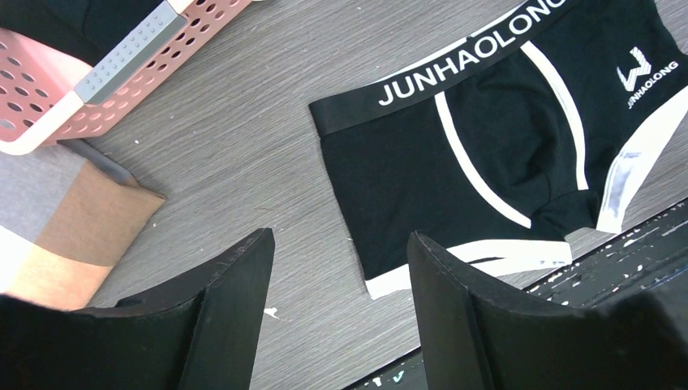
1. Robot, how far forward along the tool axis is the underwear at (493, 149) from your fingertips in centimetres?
15.7 cm
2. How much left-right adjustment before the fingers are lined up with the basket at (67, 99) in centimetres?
left by 16.4 cm
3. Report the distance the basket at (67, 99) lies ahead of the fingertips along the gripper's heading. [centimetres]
9.7 cm
